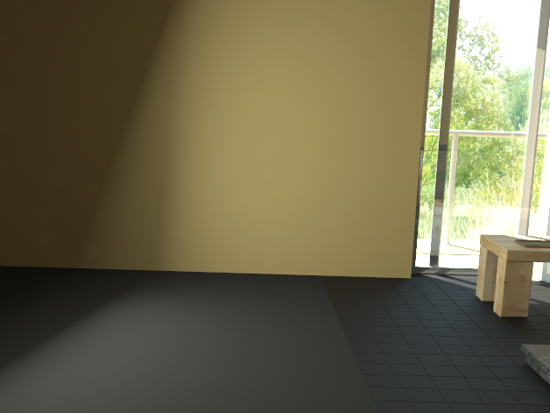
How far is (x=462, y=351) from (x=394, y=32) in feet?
7.57

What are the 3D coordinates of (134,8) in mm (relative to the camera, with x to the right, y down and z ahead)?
(-920, -1292, 5127)

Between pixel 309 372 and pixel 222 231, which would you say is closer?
pixel 309 372

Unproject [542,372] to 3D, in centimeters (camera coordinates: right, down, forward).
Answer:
(122, 75, 353)

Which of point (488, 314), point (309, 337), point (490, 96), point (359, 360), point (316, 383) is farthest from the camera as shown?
point (490, 96)

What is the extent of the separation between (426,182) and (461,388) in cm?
240

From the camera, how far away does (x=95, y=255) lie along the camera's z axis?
5342mm

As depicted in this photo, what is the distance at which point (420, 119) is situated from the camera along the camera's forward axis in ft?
17.4

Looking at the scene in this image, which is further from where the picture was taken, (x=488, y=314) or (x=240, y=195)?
(x=240, y=195)

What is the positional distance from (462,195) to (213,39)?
6.74ft

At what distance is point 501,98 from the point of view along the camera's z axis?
5469mm

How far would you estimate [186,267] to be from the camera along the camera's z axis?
5.38 metres

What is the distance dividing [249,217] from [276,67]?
102cm

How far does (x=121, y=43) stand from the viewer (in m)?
5.15

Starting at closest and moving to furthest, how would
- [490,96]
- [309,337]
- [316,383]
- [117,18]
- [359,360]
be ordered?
[316,383], [359,360], [309,337], [117,18], [490,96]

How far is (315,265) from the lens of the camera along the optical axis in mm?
5411

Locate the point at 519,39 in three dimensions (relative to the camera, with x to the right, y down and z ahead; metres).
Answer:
(1.67, -1.13, 5.42)

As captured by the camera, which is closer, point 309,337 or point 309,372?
point 309,372

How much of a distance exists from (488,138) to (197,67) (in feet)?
6.82

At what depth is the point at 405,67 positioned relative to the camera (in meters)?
5.25

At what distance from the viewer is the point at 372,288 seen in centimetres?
512

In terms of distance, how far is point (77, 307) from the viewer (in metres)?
4.38

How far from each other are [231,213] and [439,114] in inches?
63.0
